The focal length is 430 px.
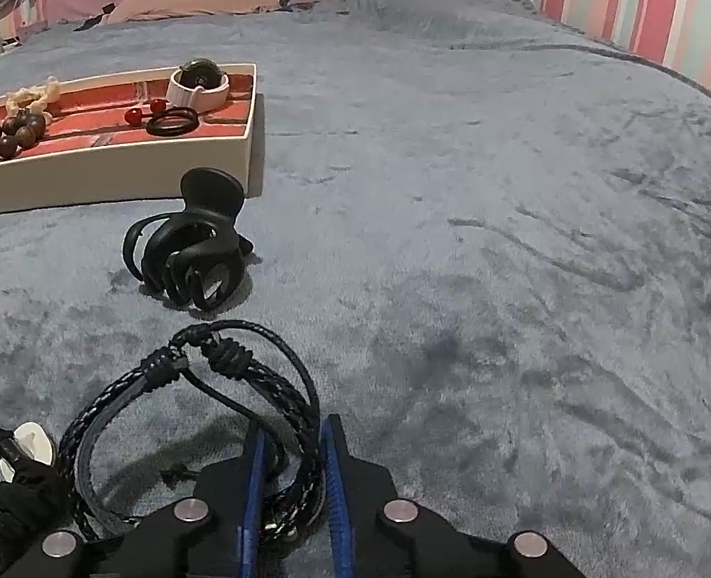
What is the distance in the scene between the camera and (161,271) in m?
0.151

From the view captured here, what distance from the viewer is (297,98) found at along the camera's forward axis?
401mm

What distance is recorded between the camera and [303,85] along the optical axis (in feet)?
1.465

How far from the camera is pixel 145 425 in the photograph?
119 mm

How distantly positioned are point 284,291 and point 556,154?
0.943 feet

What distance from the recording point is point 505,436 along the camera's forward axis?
0.138 meters

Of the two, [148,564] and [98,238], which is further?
[98,238]

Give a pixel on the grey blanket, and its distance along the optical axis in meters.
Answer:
(532, 272), 0.205 meters

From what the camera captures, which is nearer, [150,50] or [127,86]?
[127,86]

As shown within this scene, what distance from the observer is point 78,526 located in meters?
0.088

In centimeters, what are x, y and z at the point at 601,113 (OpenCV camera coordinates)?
(27.9, -19.5, 38.9)

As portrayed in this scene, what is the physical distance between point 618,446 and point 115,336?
201 mm

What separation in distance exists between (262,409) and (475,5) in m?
1.565

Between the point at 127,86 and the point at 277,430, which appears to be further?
the point at 127,86

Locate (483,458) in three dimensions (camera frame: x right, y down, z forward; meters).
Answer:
(0.044, 0.055, 0.131)

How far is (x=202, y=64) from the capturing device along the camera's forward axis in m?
0.356

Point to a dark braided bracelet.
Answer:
[214, 410]

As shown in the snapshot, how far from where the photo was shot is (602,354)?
174mm

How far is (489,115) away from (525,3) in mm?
1353
